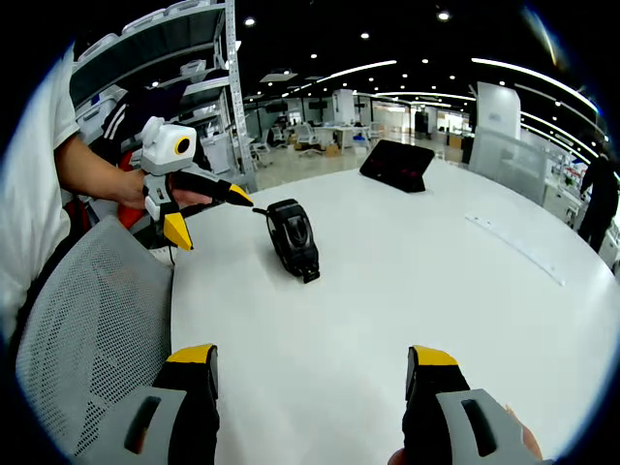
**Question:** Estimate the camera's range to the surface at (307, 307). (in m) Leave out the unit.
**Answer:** 0.224

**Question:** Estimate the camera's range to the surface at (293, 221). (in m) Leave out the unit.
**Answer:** 0.250

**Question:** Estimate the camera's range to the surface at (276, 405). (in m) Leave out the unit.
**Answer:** 0.133

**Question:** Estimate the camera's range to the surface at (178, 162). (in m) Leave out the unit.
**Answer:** 0.222

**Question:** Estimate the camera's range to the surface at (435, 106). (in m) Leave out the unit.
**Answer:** 4.198

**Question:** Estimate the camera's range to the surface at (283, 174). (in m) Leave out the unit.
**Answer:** 3.208

